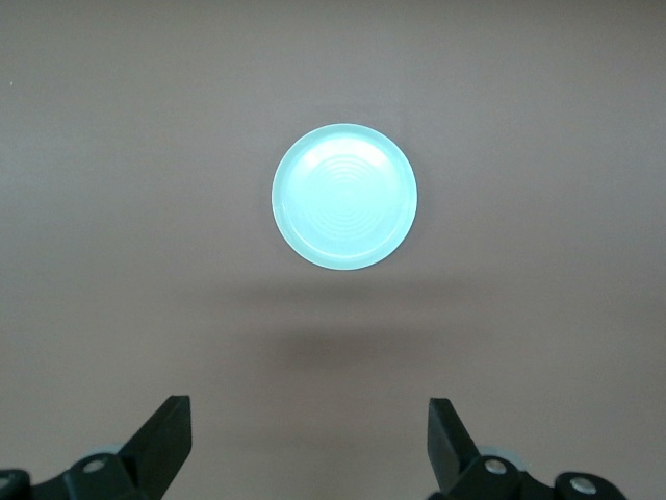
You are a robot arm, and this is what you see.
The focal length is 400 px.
A string stretched from the spot at pixel column 485, row 145 to the spot at pixel column 266, row 383 would measure 17.1in.
A string stretched from the spot at pixel column 175, row 48 to the spot at pixel column 579, row 120 would measure 20.5in.
A string stretched from the spot at pixel column 84, row 24 to the spot at pixel column 45, row 117 would measure 5.1in.
Relative to the camera, the spot at pixel column 175, row 48 sits at a depth of 20.1in.
Relative to the camera, the spot at pixel column 84, row 24 sits at a depth of 20.1in.
Along the camera's viewing axis, the spot at pixel column 579, row 120 is 20.0in out.
The scene depth at the spot at pixel column 485, row 145 is 20.3in.
The distance between the lens and the spot at pixel column 266, row 383 is 22.1in.
